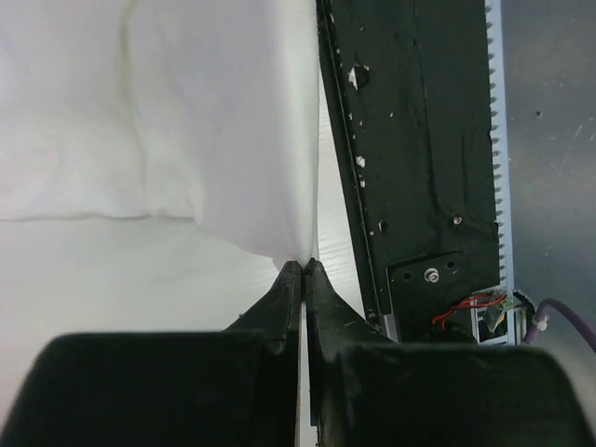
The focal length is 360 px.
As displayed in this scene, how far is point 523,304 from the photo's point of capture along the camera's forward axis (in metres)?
0.35

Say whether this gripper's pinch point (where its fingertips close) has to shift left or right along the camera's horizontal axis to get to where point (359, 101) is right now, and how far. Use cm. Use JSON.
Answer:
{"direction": "right", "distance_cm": 4.3}

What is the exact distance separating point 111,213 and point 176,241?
53 mm

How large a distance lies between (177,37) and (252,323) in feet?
0.80

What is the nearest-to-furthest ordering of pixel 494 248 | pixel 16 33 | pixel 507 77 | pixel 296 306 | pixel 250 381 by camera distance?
pixel 250 381 → pixel 296 306 → pixel 16 33 → pixel 507 77 → pixel 494 248

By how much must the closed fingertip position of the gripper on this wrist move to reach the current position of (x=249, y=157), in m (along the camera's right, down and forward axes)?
(-0.039, -0.066, 0.109)

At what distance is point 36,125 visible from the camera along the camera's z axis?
25.8 cm

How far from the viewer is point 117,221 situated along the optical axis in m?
0.28

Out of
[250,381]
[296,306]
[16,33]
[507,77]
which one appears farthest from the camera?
[507,77]

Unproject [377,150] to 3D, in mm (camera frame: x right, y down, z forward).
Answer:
(60, -59, 293)

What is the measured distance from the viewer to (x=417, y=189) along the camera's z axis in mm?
306

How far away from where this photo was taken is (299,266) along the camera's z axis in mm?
136

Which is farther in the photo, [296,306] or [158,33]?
[158,33]

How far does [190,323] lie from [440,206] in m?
0.24

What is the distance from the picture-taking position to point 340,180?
0.980 ft

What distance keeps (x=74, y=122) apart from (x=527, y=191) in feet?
1.22

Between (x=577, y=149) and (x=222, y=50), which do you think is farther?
(x=577, y=149)

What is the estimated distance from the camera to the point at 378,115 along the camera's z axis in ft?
0.94

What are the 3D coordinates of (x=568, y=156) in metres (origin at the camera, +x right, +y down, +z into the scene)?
(0.234, -0.059, 0.317)

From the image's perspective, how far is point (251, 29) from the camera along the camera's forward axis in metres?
0.25

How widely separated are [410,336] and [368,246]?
0.942ft

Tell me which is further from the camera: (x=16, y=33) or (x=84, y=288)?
(x=84, y=288)

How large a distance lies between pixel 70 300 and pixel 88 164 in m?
0.12

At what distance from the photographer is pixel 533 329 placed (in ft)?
1.17

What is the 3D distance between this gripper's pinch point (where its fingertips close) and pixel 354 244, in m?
0.17

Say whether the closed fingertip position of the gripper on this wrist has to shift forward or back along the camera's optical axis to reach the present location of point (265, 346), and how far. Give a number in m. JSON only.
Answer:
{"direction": "back", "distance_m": 0.109}

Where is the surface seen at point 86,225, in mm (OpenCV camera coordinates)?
(-170, 1, 282)
